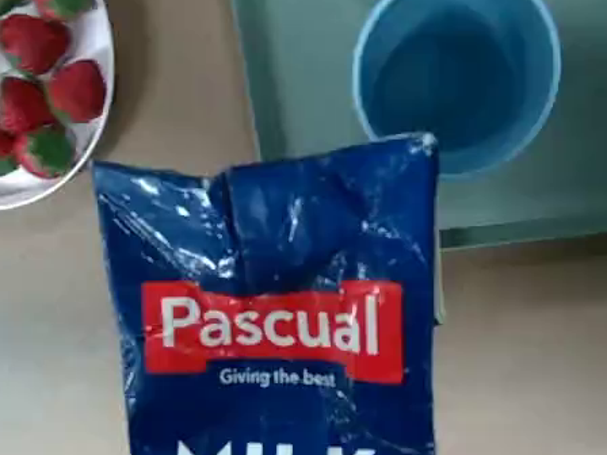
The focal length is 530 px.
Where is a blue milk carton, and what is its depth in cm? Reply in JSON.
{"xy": [286, 400], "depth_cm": 10.3}
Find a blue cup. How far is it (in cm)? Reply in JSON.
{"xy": [457, 80], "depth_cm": 29.0}
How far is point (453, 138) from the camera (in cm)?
29.1
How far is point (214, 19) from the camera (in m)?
0.302
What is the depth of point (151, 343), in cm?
10.3
